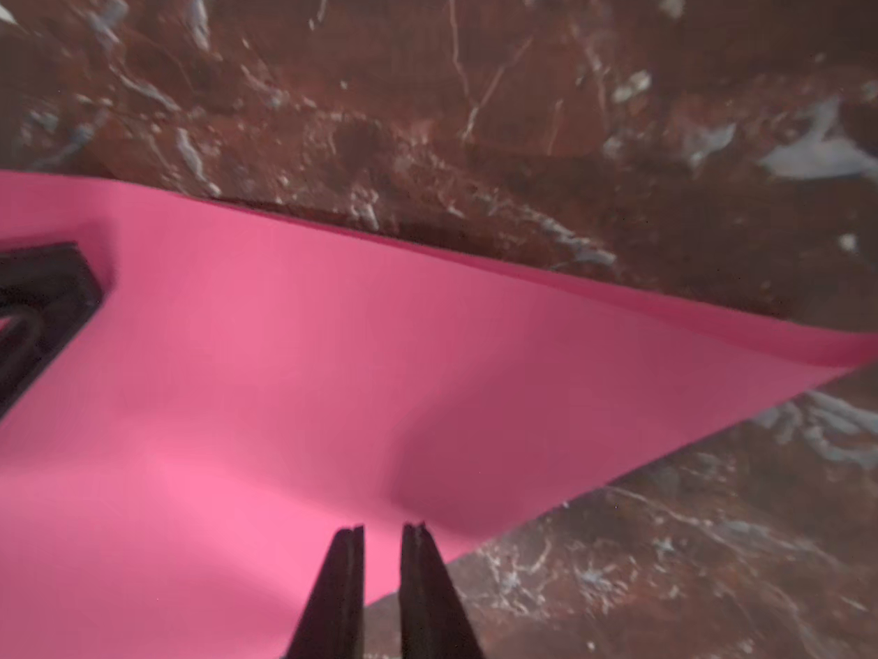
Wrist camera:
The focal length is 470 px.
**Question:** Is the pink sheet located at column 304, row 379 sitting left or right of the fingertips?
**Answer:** left

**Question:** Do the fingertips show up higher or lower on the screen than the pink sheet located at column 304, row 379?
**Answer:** lower

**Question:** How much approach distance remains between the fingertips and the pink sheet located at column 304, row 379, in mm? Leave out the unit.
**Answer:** 29

